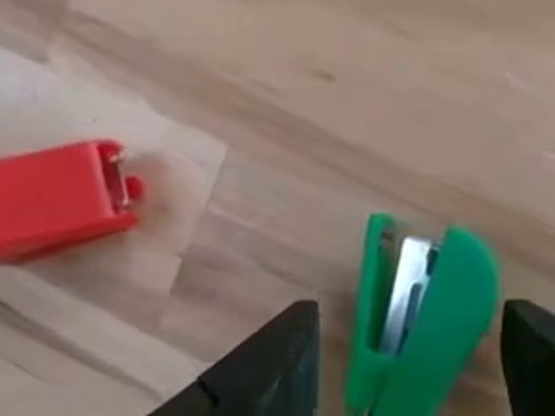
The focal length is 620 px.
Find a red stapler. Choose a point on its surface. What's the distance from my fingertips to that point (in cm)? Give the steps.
Where the fingertips would meet: at (422, 323), depth ≈ 10.9 cm
Red stapler: at (16, 207), depth ≈ 11.8 cm
Forward = object depth - fingertip depth = 11.8 - 10.9 = 0.9 cm
Right of the fingertips ≈ -7.7 cm
Down from the fingertips ≈ -2.1 cm
Distance = √(forward² + right² + down²) = √(0.9² + (-7.7)² + (-2.1)²) = 8.0 cm
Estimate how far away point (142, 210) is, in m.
0.134
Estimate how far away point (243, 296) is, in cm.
12.8
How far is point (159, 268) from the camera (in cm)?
13.3
